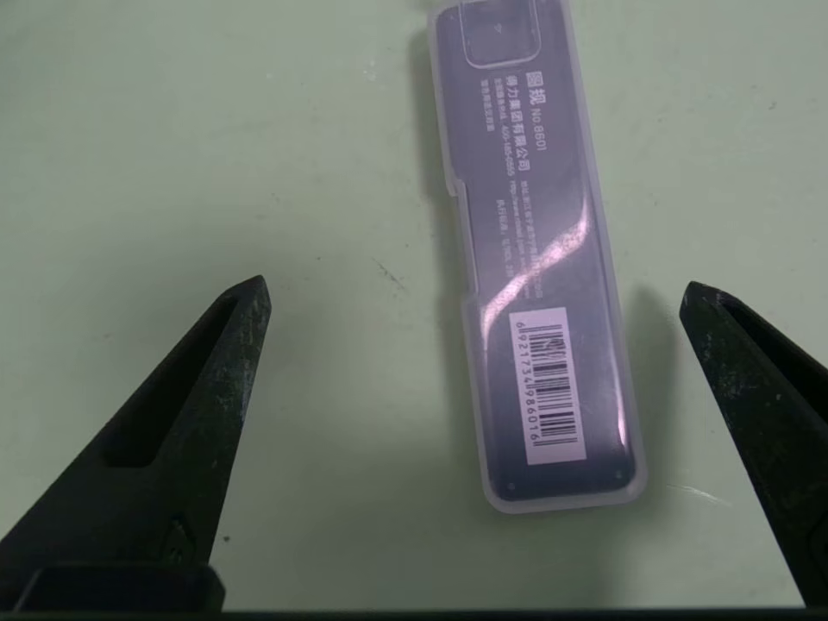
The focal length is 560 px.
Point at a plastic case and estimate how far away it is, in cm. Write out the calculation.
Pixel: (560, 445)
Edges: (465, 261), (608, 243)
Size in the image = √((608 - 465)² + (261 - 243)²) = 144 px
True size ≈ 3.3 cm
Distance from the camera = focal length · true size / size in the image = 560 · 3.3 / 144 = 12.8 cm
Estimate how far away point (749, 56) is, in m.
0.144
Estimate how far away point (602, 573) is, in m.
0.131
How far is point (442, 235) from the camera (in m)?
0.146
